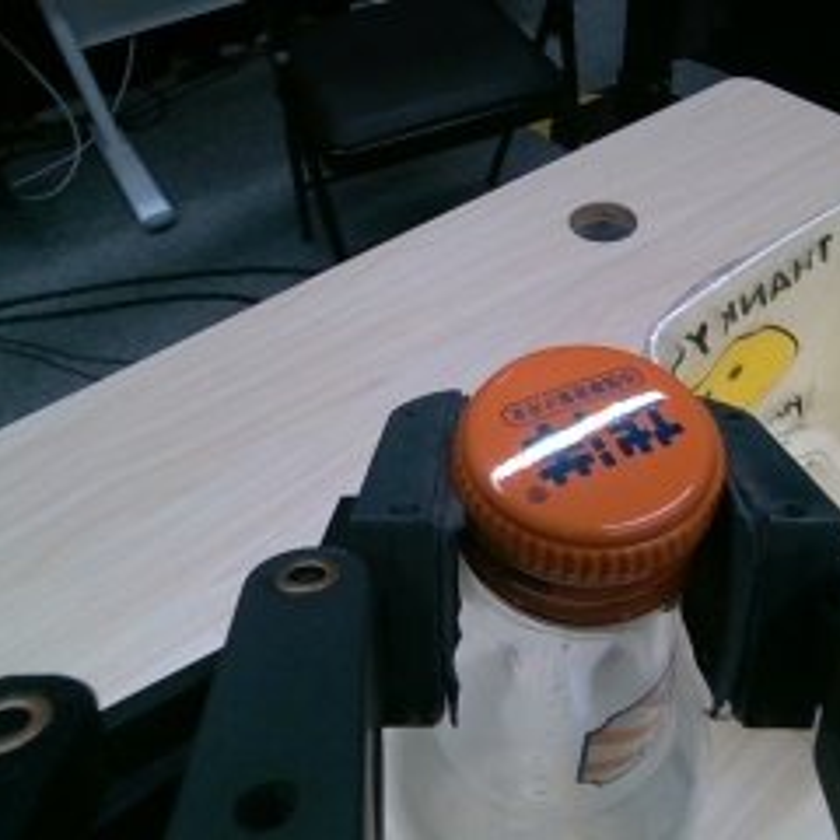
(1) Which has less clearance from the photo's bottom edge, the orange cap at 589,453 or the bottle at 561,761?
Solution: the bottle
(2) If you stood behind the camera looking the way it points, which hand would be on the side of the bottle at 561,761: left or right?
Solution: right
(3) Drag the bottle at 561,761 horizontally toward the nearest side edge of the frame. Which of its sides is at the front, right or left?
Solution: right
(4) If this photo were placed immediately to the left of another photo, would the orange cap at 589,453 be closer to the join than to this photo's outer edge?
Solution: yes
